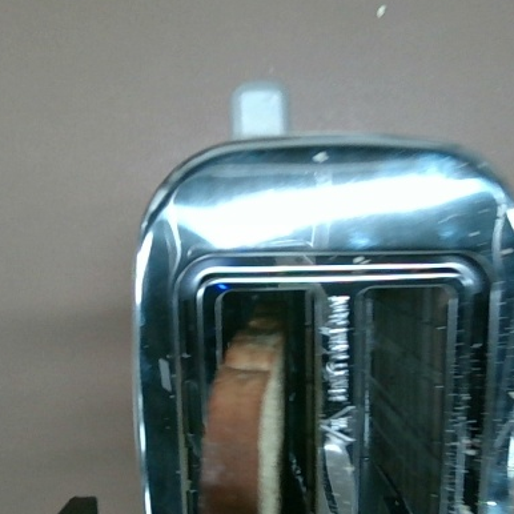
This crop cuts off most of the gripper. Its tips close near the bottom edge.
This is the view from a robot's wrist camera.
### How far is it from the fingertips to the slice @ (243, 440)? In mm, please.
Approx. 24 mm.

